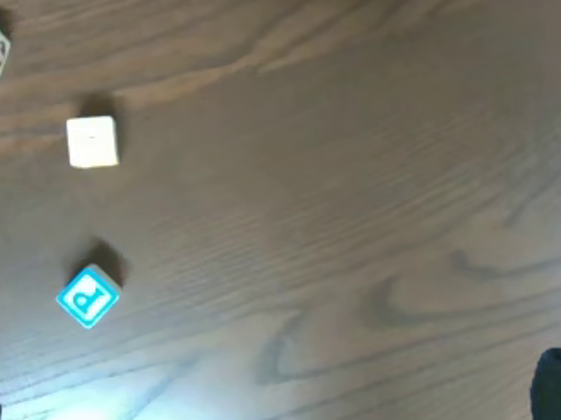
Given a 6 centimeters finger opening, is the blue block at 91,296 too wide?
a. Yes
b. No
b
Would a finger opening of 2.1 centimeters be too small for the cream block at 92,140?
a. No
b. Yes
b
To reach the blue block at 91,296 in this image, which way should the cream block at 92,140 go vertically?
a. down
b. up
a
